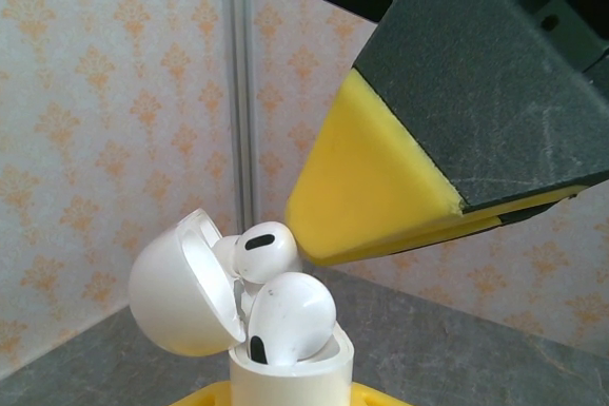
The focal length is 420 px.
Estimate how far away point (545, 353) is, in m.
0.564
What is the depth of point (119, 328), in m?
0.615
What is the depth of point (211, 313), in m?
0.057
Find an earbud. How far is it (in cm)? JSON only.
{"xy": [293, 315], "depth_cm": 6.6}
